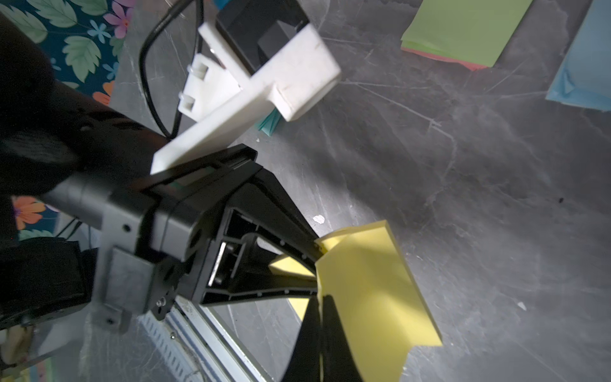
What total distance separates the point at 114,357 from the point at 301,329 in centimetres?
55.3

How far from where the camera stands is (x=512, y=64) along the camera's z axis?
0.165 meters

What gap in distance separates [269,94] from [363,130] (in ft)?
0.449

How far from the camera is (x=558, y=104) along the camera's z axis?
154 millimetres

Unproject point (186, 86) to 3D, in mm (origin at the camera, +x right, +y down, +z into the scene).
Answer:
(-69, -50, 114)

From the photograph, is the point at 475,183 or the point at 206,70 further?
the point at 475,183

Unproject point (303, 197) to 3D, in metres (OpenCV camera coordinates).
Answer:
(-0.012, 0.012, 0.239)

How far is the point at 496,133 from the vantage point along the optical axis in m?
0.169

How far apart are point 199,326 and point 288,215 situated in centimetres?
29.6

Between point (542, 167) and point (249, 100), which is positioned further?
point (542, 167)

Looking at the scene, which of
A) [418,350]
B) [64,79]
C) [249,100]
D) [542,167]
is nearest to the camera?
[249,100]

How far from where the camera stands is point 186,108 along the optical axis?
116 millimetres

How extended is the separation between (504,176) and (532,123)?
4.1cm

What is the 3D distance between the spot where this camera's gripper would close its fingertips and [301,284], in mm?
30

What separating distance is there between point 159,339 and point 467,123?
0.498 m

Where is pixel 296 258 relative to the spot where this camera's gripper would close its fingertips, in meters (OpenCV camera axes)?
(-0.011, -0.014, 0.022)

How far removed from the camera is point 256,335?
26.7cm

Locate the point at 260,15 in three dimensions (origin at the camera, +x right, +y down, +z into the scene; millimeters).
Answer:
(-23, -66, 89)

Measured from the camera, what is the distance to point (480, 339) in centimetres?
17.4

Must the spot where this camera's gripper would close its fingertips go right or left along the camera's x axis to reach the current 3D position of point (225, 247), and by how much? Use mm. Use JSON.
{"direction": "left", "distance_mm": 43}

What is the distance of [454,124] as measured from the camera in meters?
0.181

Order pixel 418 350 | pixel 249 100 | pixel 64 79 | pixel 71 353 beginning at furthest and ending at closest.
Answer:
pixel 71 353 → pixel 64 79 → pixel 418 350 → pixel 249 100

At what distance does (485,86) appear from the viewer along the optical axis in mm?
172

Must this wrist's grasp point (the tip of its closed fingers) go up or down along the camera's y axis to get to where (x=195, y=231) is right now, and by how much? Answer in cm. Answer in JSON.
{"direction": "up", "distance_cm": 3.4}

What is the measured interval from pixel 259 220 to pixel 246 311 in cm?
22.2

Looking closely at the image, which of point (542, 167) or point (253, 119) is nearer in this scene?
point (253, 119)

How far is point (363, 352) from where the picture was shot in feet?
0.300
